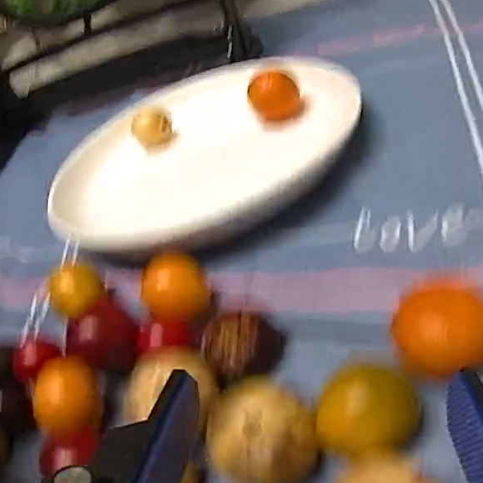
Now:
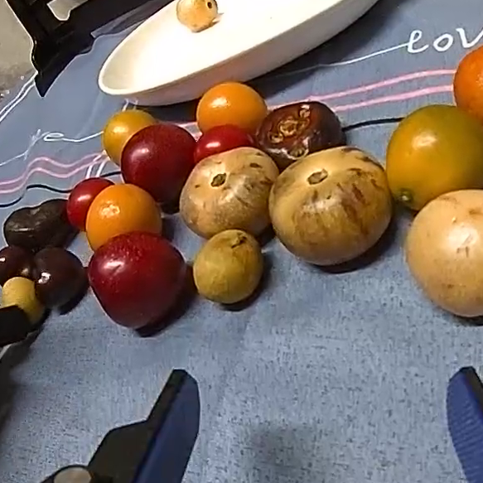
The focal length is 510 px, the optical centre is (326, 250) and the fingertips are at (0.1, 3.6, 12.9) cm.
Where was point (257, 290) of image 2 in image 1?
out of view
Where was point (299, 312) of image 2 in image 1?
out of view
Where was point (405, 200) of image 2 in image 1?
[332, 451]
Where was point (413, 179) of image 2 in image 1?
[341, 437]
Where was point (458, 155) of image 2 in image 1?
[385, 420]
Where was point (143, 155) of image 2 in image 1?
[89, 339]
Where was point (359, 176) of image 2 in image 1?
[291, 428]
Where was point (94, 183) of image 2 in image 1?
[40, 345]
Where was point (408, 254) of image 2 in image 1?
out of view
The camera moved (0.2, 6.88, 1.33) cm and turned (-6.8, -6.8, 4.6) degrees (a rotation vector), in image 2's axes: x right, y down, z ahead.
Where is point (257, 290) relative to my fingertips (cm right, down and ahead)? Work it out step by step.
Same point in image 1: out of view, so can't triangulate
Depth by eye ≈ 19.5 cm
Right of the camera = (x - centre x) * depth / focal length = (257 - 326) * 19.5 / 510 = -2.6 cm
Down from the camera = (y - centre y) * depth / focal length = (290 - 250) * 19.5 / 510 = 1.5 cm
Offset = (right, down, depth) - fingertips = (-2.6, 1.5, 19.5) - (0.1, 3.6, 12.9) = (-2.7, -2.1, 6.6) cm
Would the fingertips close on that exact spot? no
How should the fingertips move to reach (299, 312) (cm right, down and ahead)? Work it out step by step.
Same point in image 1: out of view, so can't triangulate
Depth by eye ≈ 17.7 cm
Right of the camera = (x - centre x) * depth / focal length = (299 - 326) * 17.7 / 510 = -0.9 cm
Down from the camera = (y - centre y) * depth / focal length = (312 - 250) * 17.7 / 510 = 2.2 cm
Offset = (right, down, depth) - fingertips = (-0.9, 2.2, 17.7) - (0.1, 3.6, 12.9) = (-1.0, -1.4, 4.8) cm
Would the fingertips close on that exact spot? no
